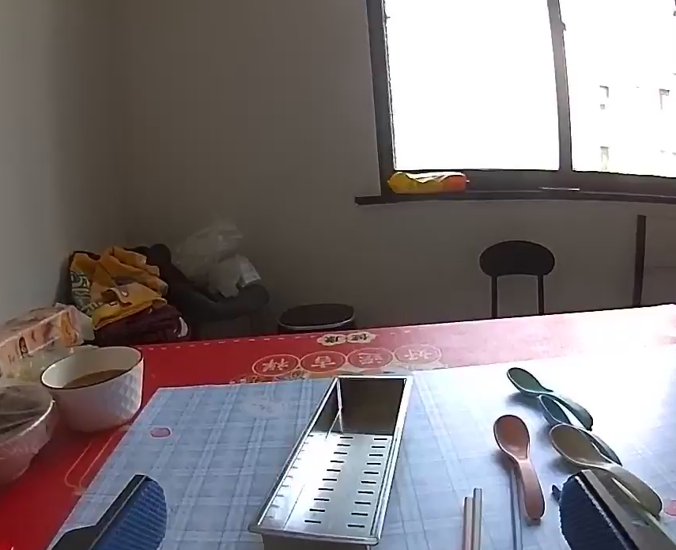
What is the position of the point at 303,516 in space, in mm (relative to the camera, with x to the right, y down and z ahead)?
(-32, 205, 381)

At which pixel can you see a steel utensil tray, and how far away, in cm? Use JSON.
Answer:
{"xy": [335, 472], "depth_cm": 44.7}

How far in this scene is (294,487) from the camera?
404 mm

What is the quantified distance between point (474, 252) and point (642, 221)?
689 mm

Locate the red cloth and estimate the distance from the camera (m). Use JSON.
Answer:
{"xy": [236, 357], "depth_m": 0.782}

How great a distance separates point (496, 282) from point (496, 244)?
12.6 cm

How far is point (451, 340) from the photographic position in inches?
31.03

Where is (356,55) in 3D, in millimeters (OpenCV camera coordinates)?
(55, -724, 1484)

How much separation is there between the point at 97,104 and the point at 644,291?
202.4 cm

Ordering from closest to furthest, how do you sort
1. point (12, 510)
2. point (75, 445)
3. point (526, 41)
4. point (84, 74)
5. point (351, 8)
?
point (12, 510) → point (75, 445) → point (84, 74) → point (351, 8) → point (526, 41)

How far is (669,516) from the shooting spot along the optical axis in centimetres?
30.7

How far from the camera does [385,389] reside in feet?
1.850

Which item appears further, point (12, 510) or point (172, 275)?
point (172, 275)

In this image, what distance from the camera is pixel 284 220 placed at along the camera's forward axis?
1554mm

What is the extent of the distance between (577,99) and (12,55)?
6.028ft

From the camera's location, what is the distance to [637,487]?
1.090 feet

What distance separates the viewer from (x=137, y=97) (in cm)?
147.9

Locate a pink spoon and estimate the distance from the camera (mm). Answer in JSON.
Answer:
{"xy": [521, 460], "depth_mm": 402}

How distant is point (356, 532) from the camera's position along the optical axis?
35.5cm

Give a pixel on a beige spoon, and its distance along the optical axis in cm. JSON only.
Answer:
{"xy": [580, 448], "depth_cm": 41.4}

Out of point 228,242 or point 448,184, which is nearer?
point 228,242
